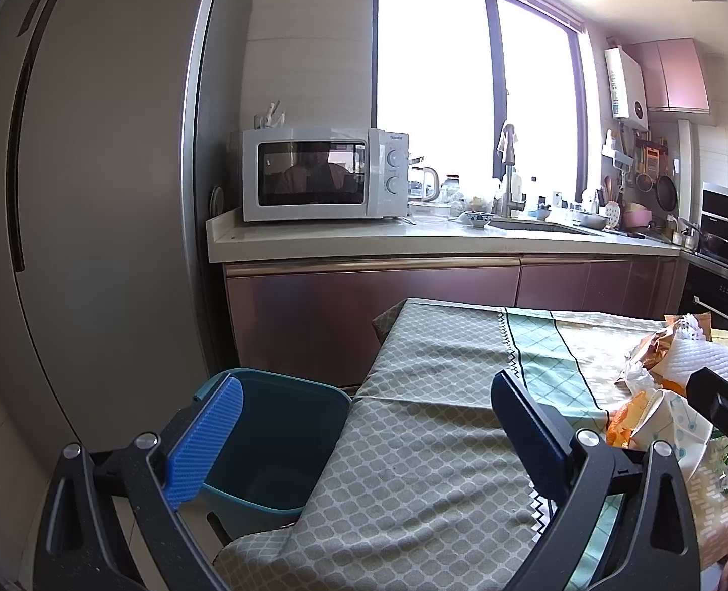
> Find the counter and give the pixel.
[413, 242]
> How far into the scene is the teal bin, counting from the camera (metres)?
approximately 0.433 m
> Compute the depth of the point at [109, 213] in camera coordinates. I need it in metres.
approximately 0.430 m
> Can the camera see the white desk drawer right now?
no
> Out of the microwave and the point at [312, 104], which one is the farther away?
the point at [312, 104]
